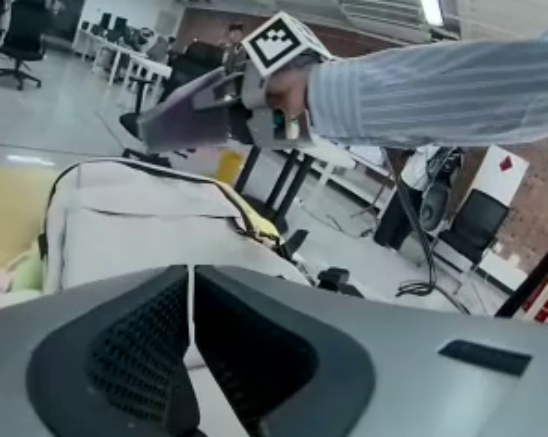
The surface at [80, 12] sits 10.6ft from the camera.
The backpack seen at [141, 224] lies at a distance from the surface at [74, 82] of about 14.4ft.
The z-distance from the camera to the backpack seen at [141, 224] is 0.9ft.
The image puts the surface at [54, 123] at a depth of 6.3ft.
Depth-wise, of the surface at [315, 21] and the surface at [197, 237], the nearer is the surface at [197, 237].
The range from the camera to the surface at [167, 250] is 0.9ft.
Of the surface at [74, 82] and the surface at [130, 12], the one in front from the camera's view is the surface at [74, 82].
